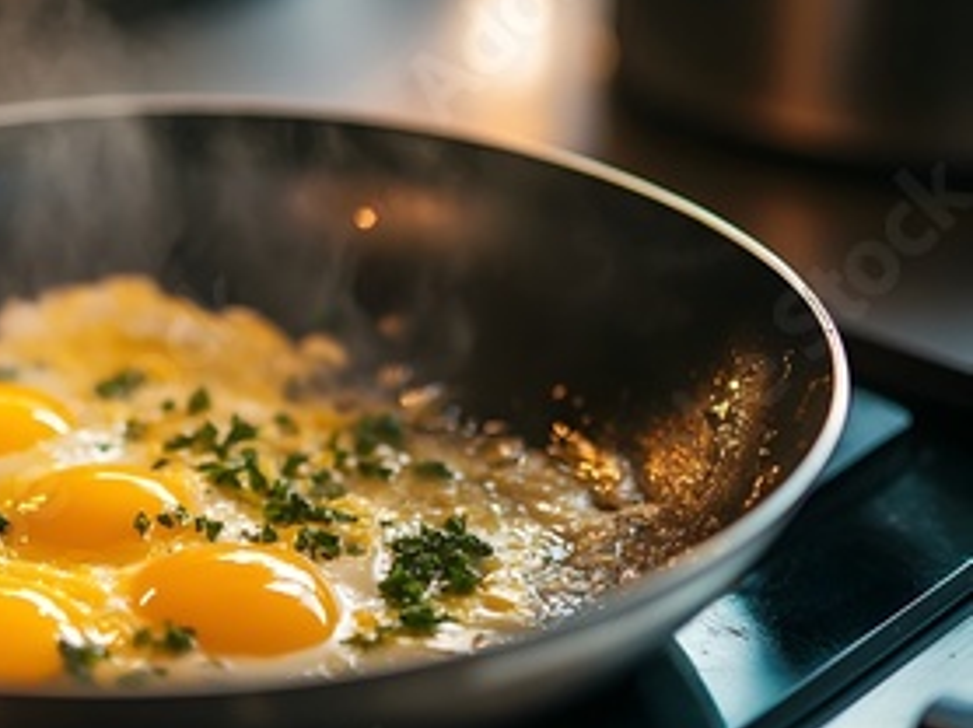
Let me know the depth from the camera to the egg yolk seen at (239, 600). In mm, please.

Around 671 millimetres

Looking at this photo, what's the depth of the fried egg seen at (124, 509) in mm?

Around 715 millimetres

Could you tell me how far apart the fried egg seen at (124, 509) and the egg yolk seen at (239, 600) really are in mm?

Around 52 millimetres

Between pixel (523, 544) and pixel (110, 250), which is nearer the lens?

Pixel (523, 544)

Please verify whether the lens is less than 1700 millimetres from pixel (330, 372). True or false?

True

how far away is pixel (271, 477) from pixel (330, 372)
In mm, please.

Around 61 millimetres

